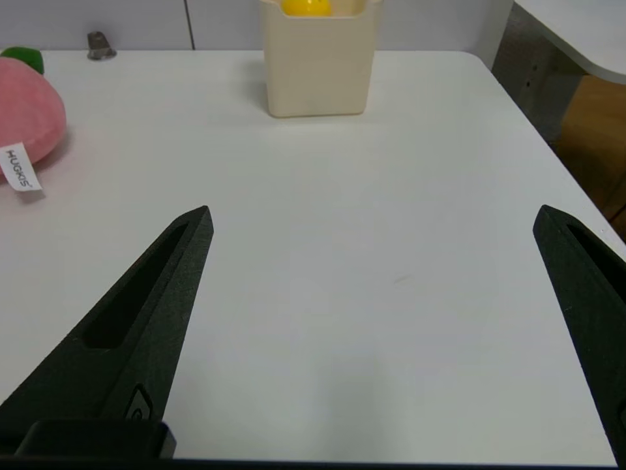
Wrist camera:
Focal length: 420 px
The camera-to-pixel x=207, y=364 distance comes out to 27.0 cm.
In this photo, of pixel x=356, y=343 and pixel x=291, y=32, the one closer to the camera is pixel x=356, y=343.
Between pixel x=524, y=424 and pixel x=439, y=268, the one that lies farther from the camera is pixel x=439, y=268.
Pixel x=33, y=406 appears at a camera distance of 6.4 cm.
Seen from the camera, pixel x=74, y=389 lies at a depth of 6.7 cm.
